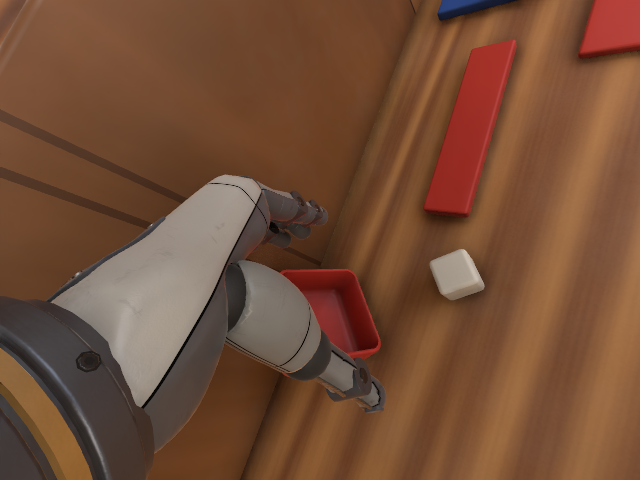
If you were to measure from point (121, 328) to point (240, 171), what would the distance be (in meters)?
0.20

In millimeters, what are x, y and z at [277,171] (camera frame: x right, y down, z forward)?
(-38, -61, 275)

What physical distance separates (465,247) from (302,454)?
0.792 feet

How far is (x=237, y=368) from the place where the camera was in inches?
11.20

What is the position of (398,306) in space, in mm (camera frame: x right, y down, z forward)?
(72, 61, 282)

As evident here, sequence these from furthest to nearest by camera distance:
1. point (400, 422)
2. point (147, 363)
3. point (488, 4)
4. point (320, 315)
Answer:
1. point (488, 4)
2. point (320, 315)
3. point (400, 422)
4. point (147, 363)

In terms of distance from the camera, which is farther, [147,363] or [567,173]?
[567,173]

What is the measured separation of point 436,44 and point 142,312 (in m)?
0.42

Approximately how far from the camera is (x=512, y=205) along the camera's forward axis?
0.835 feet

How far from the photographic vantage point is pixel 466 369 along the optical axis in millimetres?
235

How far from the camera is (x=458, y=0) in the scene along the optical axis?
34.5 centimetres

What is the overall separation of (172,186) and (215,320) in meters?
0.16

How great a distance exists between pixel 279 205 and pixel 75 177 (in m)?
0.12

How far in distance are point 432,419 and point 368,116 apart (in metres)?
0.31

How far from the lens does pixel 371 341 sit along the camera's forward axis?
0.878ft

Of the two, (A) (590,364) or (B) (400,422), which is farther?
(B) (400,422)

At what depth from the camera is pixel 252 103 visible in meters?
0.24

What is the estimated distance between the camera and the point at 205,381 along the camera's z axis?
0.269 ft

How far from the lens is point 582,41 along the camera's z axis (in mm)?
258

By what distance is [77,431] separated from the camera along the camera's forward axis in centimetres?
5.2

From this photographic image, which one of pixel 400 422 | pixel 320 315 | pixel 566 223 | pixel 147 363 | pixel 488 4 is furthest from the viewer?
pixel 488 4

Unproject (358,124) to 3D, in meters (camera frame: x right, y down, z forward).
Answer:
(0.043, -0.130, 0.347)
